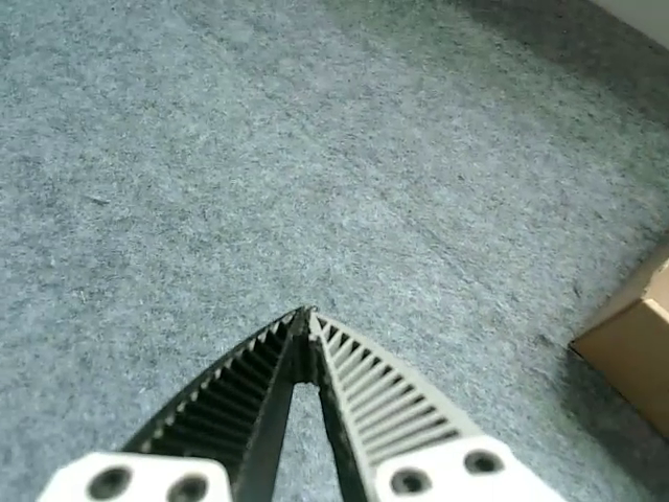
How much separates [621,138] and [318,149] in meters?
0.200

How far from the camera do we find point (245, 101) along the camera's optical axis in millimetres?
276

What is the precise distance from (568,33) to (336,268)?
0.283 meters

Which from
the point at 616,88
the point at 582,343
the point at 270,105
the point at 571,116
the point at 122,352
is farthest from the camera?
the point at 616,88

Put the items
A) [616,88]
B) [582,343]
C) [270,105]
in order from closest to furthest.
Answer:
[582,343], [270,105], [616,88]

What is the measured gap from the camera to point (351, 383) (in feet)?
0.334

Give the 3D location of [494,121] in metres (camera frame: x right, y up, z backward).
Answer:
(0.101, 0.081, -0.298)

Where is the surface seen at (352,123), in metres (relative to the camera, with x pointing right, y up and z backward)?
(0.011, 0.075, -0.279)

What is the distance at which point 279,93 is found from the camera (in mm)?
284

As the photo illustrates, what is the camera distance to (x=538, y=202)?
10.53 inches

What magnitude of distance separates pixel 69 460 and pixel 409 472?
0.149 meters

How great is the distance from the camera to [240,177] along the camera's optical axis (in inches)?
9.73

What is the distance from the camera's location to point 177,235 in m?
0.224

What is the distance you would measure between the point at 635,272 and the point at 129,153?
10.55 inches

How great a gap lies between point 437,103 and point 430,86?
1.5 centimetres

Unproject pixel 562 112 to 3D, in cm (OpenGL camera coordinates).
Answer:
(15.1, 9.1, -31.2)

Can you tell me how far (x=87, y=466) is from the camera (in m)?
0.074

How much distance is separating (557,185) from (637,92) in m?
0.127

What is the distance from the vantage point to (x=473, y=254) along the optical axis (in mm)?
242

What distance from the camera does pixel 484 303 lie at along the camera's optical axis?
228 millimetres

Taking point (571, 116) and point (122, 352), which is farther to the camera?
point (571, 116)

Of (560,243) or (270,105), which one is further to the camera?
(270,105)

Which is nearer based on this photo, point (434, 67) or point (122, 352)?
point (122, 352)
